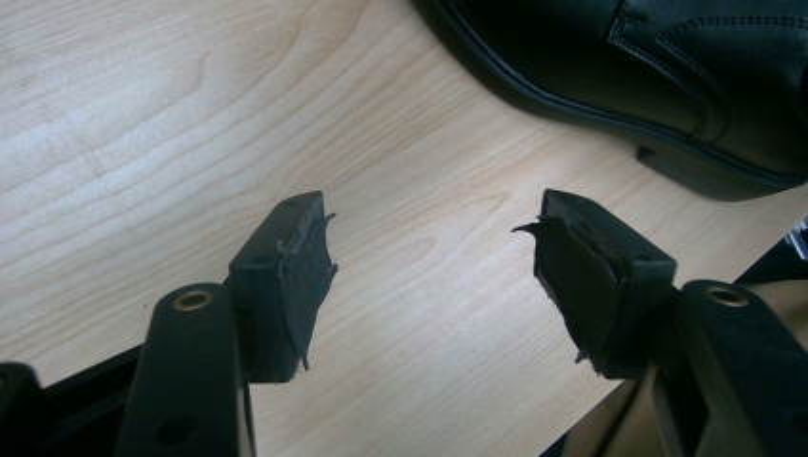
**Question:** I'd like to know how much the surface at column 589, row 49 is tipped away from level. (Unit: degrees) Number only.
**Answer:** 66

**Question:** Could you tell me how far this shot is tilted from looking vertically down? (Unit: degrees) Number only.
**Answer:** 15

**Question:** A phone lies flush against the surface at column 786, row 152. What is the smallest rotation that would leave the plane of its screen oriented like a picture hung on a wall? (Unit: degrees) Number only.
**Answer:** 0

